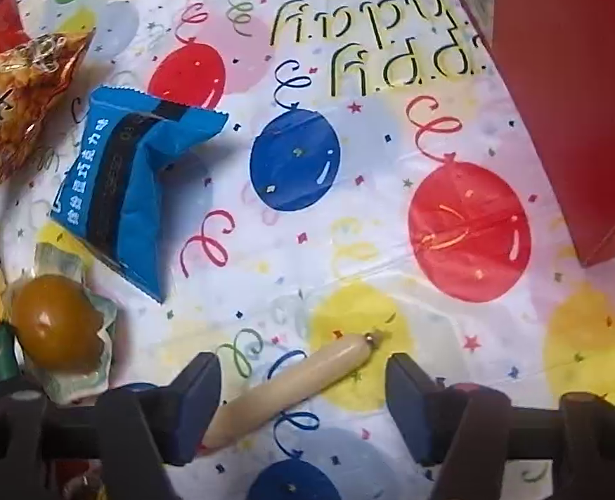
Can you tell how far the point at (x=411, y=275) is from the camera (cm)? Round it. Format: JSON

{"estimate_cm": 18}

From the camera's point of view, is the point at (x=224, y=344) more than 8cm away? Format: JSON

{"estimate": true}

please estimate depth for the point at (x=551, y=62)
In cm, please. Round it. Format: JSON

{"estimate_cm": 14}

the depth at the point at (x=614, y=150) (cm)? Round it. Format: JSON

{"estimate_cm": 12}

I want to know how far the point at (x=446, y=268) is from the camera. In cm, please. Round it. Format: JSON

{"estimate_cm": 18}

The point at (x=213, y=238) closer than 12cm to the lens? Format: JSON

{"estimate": false}

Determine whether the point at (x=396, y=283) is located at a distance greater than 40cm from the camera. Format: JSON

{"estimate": false}

